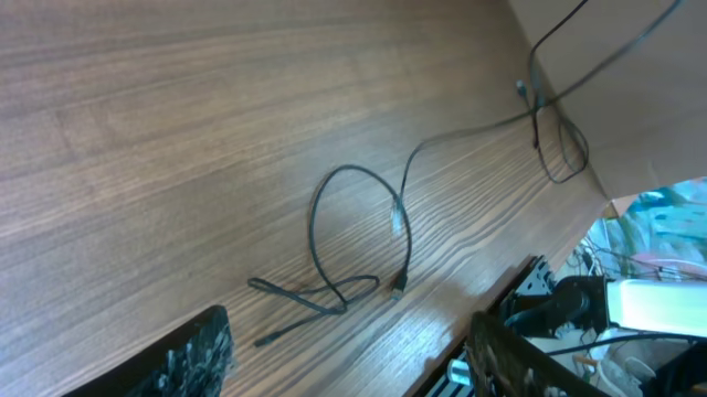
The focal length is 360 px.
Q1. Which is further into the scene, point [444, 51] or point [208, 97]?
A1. point [444, 51]

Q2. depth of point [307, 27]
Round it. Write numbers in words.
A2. fifty-one centimetres

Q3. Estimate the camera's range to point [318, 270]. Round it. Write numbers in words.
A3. forty-two centimetres

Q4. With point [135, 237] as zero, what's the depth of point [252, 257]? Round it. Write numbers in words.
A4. five centimetres

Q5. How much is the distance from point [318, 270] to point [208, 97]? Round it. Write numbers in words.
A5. twenty-four centimetres

